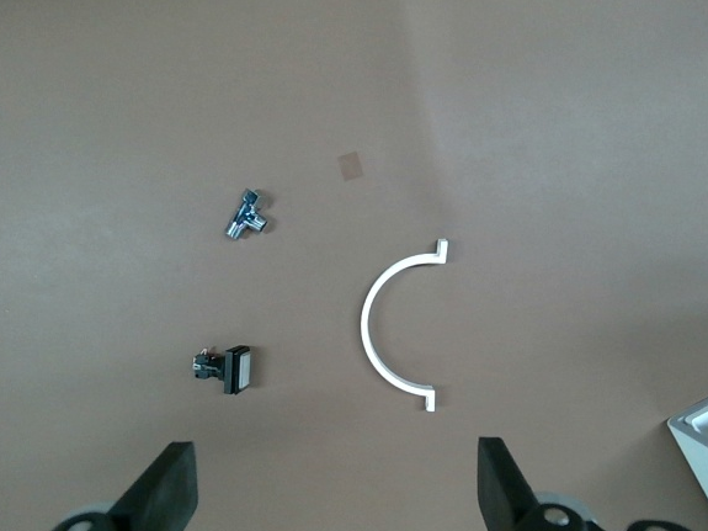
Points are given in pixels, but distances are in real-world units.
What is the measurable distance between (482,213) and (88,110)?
0.474 meters

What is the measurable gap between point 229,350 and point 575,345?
0.404 m

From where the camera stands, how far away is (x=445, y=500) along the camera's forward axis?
56.4 centimetres

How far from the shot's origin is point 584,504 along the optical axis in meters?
0.558

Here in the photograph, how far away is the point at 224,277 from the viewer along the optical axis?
1.863ft

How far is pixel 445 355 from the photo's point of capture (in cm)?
56.0

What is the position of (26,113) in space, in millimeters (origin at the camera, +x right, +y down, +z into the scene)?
(-380, -176, 564)

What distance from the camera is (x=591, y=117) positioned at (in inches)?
21.31

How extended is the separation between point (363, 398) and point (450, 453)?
12.3cm

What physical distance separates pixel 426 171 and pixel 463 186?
46mm

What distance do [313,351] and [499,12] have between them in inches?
17.61

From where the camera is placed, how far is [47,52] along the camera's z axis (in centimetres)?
55.9

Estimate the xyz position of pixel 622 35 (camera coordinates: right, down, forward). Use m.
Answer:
(0.309, -0.265, 0.536)

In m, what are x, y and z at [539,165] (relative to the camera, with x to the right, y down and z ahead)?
(0.216, -0.116, 0.546)

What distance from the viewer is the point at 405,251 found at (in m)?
0.559

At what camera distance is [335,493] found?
568mm

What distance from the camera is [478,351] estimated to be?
0.558m

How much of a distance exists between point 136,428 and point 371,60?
514 mm
